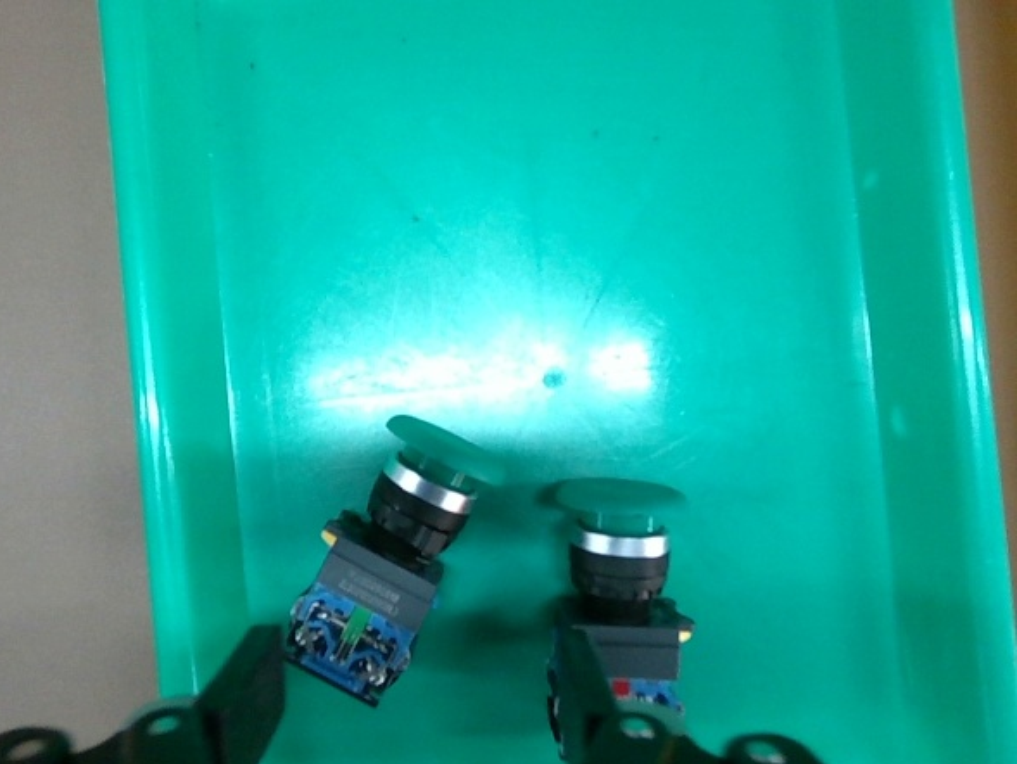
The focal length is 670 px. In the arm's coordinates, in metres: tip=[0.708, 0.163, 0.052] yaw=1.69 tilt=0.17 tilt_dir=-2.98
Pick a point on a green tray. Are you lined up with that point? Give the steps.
Green tray: at (608, 237)
Going straight down, the gripper lands at: (435, 609)
Offset right in the picture ≈ 0.059 m
Offset up in the picture ≈ 0.120 m
Picture right, in the arm's axes = (cos(yaw), sin(yaw)) = (cos(1.69), sin(1.69)) = (-0.119, 0.993)
Picture up, in the arm's axes = (-sin(yaw), cos(yaw)) = (-0.993, -0.119)
Move = offset right * picture right + offset up * picture up = 0.059 * (-0.119, 0.993) + 0.120 * (-0.993, -0.119) = (-0.126, 0.044) m
New position = tip + move = (0.708, 0.163) + (-0.126, 0.044) = (0.582, 0.207) m
Length of the move = sqrt((-0.126)^2 + 0.044^2) = 0.133 m
Lined up (within 0.02 m)? 0.133 >= 0.02, so no
